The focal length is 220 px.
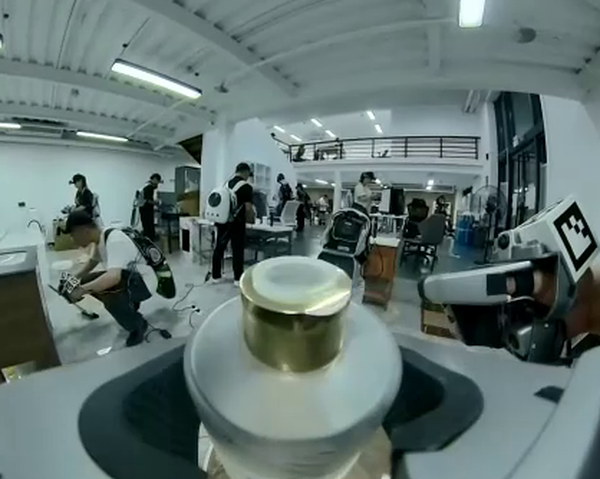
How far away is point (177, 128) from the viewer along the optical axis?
4.56 metres

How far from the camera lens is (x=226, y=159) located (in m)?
3.89

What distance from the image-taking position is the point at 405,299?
2657 millimetres

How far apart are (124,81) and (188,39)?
157.8 cm

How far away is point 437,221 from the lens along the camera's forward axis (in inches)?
106.75

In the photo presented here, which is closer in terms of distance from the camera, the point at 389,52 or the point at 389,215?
the point at 389,52

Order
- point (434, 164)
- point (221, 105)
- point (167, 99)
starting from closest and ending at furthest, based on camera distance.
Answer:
point (167, 99)
point (221, 105)
point (434, 164)

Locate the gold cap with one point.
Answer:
(294, 314)

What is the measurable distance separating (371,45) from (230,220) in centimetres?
273.7

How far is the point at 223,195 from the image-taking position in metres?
2.72

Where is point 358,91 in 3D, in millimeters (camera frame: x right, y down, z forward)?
(814, -2015, 2564)

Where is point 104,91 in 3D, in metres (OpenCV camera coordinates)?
(-2.906, -2.200, 2.120)

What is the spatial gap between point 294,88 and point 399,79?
4.965 feet

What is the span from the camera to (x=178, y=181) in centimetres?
513.5

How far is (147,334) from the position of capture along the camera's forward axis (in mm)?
1568

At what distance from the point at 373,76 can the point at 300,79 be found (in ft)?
3.42

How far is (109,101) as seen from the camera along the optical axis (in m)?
2.75

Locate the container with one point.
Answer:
(292, 410)

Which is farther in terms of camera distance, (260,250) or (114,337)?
(260,250)
